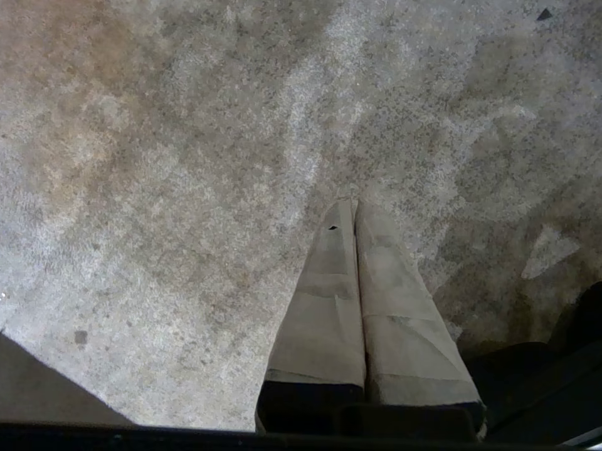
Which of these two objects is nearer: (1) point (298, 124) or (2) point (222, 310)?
(1) point (298, 124)

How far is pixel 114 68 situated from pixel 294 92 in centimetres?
20.3

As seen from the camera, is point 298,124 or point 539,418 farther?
point 298,124

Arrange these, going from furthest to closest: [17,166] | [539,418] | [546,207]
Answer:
[17,166] > [546,207] > [539,418]

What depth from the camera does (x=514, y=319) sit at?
0.50 metres

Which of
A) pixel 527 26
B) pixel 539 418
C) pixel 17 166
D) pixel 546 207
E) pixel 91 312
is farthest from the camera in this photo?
pixel 91 312

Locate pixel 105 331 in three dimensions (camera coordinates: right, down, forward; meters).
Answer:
(-0.266, 0.144, 0.556)

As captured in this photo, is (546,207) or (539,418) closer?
(539,418)

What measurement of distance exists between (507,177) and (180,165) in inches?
14.93

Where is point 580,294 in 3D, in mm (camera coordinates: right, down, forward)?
(347, 85, 487)

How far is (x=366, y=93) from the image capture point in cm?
44.5

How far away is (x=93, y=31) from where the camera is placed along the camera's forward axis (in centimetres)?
45.1

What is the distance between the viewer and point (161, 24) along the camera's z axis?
44.3 cm

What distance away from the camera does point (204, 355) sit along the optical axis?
0.55m

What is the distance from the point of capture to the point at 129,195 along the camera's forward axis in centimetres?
50.0

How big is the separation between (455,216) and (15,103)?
1.743 ft

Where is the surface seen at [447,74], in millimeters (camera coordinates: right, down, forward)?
(158, -162, 433)

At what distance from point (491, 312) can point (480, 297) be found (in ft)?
0.09

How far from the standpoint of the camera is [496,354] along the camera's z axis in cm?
48.4

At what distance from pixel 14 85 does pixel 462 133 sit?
514 mm

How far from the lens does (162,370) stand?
56.6 cm

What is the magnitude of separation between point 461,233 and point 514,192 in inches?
2.94

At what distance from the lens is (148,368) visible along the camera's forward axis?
1.858 ft
